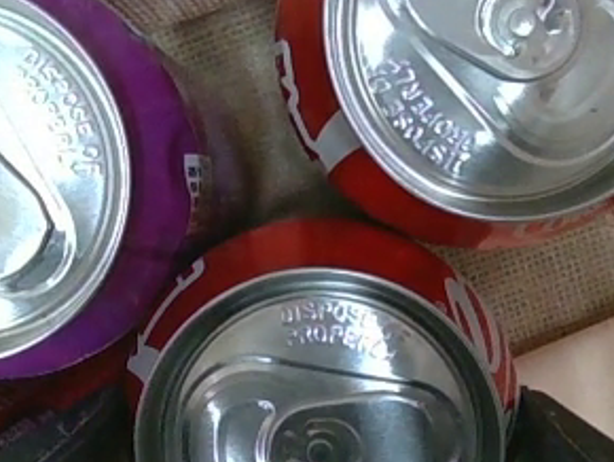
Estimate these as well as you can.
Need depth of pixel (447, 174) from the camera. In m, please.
around 0.117m
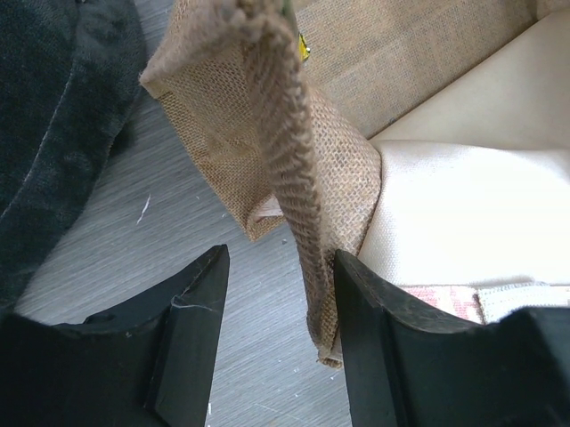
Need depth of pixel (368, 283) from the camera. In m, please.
around 0.102m
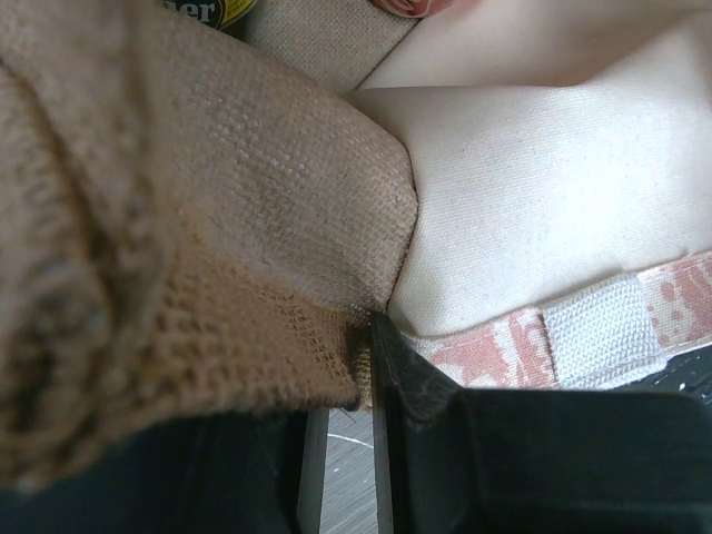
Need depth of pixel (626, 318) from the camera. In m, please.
around 0.165m
